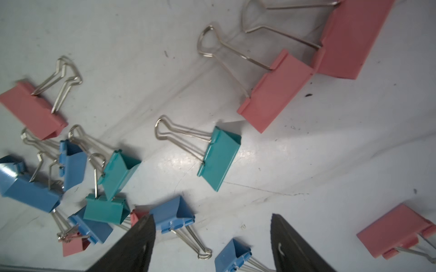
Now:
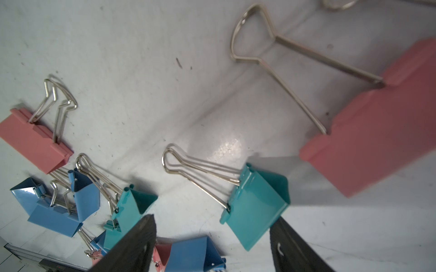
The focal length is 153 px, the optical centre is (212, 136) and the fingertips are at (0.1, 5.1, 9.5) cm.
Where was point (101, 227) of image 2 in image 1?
[80, 204]
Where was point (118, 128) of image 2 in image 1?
[114, 101]
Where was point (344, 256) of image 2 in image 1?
[274, 195]
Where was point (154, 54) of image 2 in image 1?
[149, 47]
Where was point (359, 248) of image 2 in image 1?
[282, 186]
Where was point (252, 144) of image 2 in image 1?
[213, 111]
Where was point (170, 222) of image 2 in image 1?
[149, 187]
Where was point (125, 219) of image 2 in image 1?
[110, 182]
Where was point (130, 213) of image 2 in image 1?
[116, 176]
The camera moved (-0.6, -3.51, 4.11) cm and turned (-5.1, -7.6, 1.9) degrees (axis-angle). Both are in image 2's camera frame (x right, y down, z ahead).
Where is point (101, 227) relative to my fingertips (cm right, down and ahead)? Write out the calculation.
Match in image 1: (80, 204)
Lens distortion: small
With the camera's turn undone = (80, 204) rotated by (5.1, 7.6, -1.9) degrees = (117, 186)
Parallax in y = 186 - 227 = -41 px
Pixels from centre = 186 - 136 = 50 px
Depth = (focal length * move down - pixels from centre * move ahead) / parallax = (153 * (-3.51) - 50 * 4.11) / (-41) = (-537.03 - 205.5) / (-41) = -742.53 / (-41) = 18.1 cm
Right of the camera ≈ -13.2 cm
Down from the camera ≈ 10.2 cm
Offset = (right, down, depth) - fingertips = (-13.2, 10.2, 18.1) - (0.1, 5.1, 9.5) = (-13.3, 5.1, 8.6) cm
Between the fingers? no
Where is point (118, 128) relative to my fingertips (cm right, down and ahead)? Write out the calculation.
Match in image 1: (114, 101)
Lens distortion: small, but non-square pixels can throw off triangulation
Depth ≈ 10.5 cm
Right of the camera = (x - centre x) * depth / focal length = (118 - 212) * 10.5 / 153 = -6.5 cm
Down from the camera = (y - centre y) * depth / focal length = (128 - 136) * 10.5 / 153 = -0.5 cm
Offset = (right, down, depth) - fingertips = (-6.5, -0.5, 10.5) - (0.1, 5.1, 9.5) = (-6.6, -5.6, 1.0) cm
Between the fingers? no
